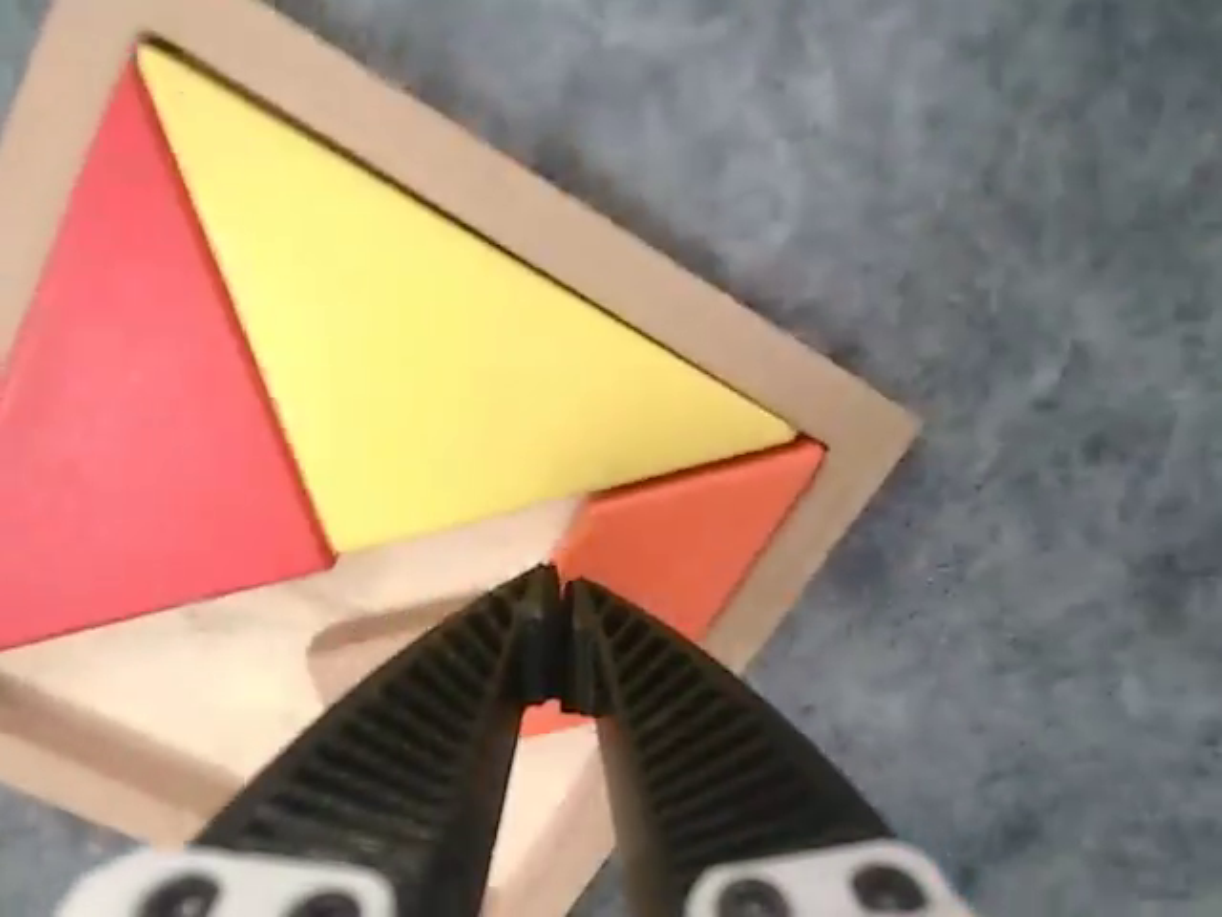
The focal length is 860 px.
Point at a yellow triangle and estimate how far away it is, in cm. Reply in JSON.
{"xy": [447, 390], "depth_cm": 11.6}
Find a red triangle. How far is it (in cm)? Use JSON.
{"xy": [149, 488], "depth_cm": 11.8}
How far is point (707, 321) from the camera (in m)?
0.12
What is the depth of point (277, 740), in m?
0.14
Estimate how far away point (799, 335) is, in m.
0.13
